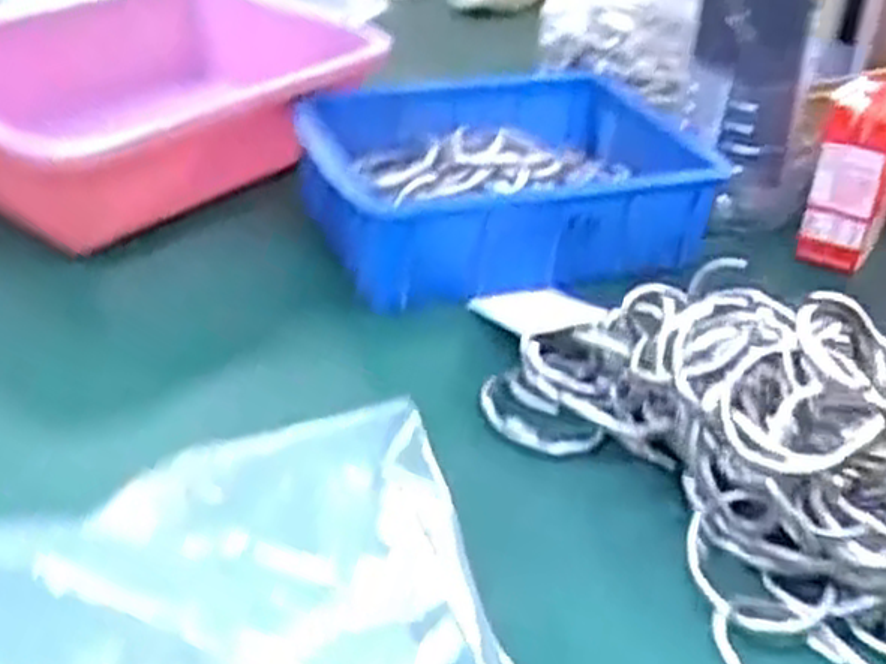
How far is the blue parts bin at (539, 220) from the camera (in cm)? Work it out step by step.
Endpoints: (304, 206), (728, 164)
Physical size ≈ 27.6 cm
Size in pixels = √((728 - 304)² + (206 - 164)²) = 426 px
Focal length ≈ 1090 px
Distance from the camera = focal length × physical size / size in pixels = 1090 × 27.6 / 426 = 70.6 cm
